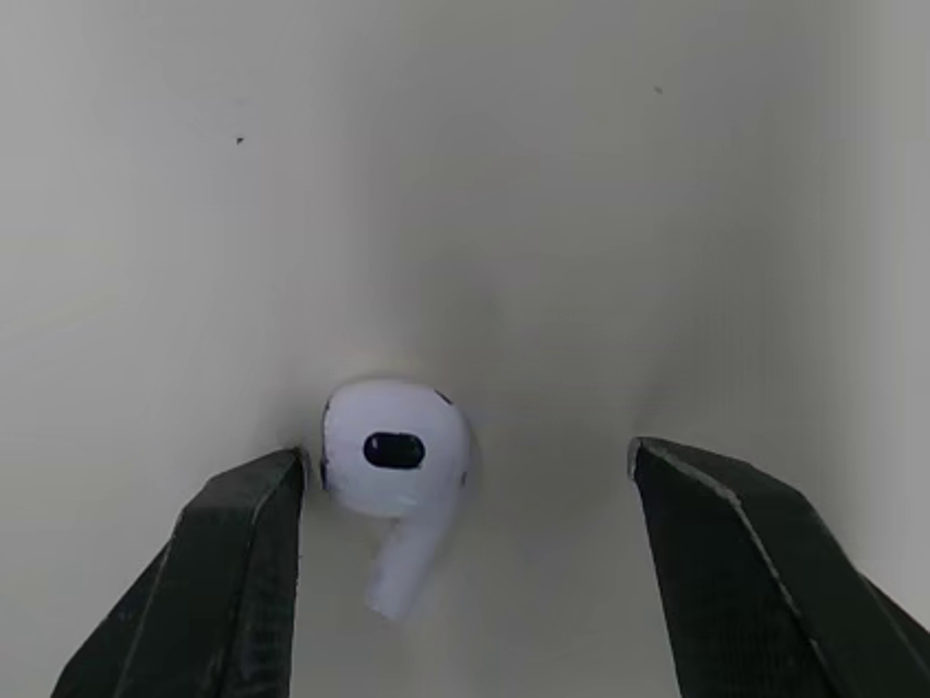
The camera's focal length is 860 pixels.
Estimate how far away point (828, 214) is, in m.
0.094
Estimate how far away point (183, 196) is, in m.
0.092
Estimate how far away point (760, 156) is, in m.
0.092
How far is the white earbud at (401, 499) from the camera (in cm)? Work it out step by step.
Real size ≈ 1.4 cm
Edges: (336, 499), (459, 499)
Size in pixels = 459 - 336 = 123 px
Depth = focal length × real size / size in pixels = 860 × 1.4 / 123 = 9.8 cm
